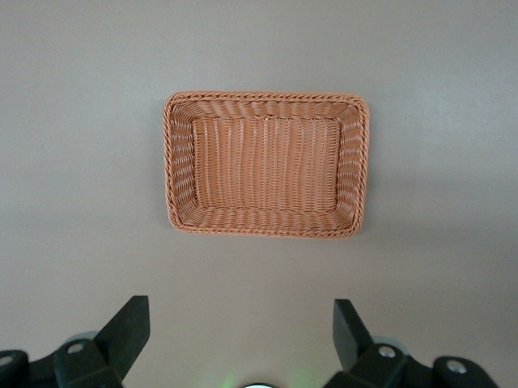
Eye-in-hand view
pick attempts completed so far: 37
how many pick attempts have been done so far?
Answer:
37 pick attempts have been done so far.
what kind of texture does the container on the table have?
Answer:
a woven, wicker-like texture
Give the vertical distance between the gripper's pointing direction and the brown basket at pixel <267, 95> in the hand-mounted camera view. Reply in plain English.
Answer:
Approximately 19.8 cm up.
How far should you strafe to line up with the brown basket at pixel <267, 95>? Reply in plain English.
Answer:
About 1.9 cm right, I think.
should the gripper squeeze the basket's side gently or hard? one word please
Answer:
gently
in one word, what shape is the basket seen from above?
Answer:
rectangular
